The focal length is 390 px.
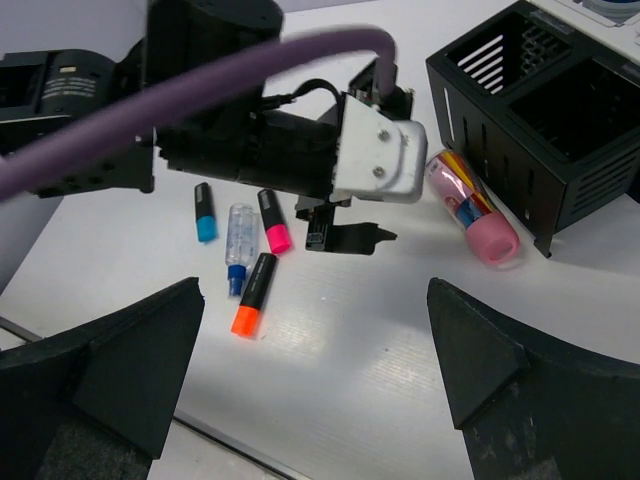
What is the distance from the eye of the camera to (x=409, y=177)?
20.1 cm

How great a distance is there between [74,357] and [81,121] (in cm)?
17.3

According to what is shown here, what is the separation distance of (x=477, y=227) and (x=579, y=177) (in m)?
0.114

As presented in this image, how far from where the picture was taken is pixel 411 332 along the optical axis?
0.394 meters

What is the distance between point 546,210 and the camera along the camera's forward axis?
319 mm

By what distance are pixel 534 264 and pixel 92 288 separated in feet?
2.001

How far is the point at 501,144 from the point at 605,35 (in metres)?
0.117

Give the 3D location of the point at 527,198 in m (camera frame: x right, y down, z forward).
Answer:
(0.173, -0.034, 0.340)

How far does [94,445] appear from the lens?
0.083 meters

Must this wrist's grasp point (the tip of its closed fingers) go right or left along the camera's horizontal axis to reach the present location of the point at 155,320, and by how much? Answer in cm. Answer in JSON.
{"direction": "left", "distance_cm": 4.3}

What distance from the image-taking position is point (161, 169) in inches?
26.37

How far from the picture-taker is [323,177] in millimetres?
274

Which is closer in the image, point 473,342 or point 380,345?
point 473,342

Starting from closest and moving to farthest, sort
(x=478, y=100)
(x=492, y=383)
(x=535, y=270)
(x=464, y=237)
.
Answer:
(x=492, y=383) → (x=478, y=100) → (x=535, y=270) → (x=464, y=237)

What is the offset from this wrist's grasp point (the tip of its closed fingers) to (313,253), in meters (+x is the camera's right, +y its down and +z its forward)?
(-0.013, 0.001, 0.331)

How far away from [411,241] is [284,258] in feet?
0.521

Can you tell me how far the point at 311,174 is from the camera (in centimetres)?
27.1

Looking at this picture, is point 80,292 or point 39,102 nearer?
point 39,102

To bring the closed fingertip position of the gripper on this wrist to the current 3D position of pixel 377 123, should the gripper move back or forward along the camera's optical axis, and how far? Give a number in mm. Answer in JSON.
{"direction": "forward", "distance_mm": 56}

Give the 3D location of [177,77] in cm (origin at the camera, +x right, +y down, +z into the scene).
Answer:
(-7.9, -8.3, 20.4)

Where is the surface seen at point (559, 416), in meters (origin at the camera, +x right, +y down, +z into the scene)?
(0.038, 0.029, 0.064)

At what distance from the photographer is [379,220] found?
1.530 ft

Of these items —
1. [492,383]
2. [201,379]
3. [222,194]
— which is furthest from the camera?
[222,194]

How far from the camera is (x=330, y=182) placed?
0.910 feet

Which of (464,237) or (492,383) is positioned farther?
(464,237)

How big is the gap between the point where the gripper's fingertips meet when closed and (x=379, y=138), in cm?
9.5

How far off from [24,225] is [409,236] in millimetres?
735
